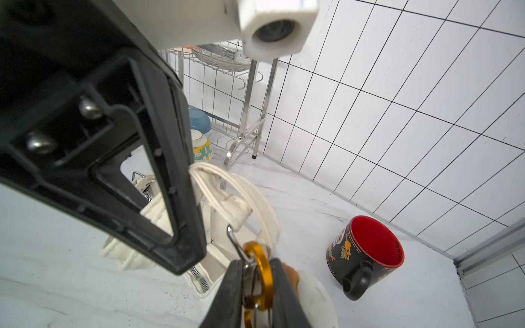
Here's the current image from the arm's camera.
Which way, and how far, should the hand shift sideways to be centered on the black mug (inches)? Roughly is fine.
My estimate is 7 inches to the right.
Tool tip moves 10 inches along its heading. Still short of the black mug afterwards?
no
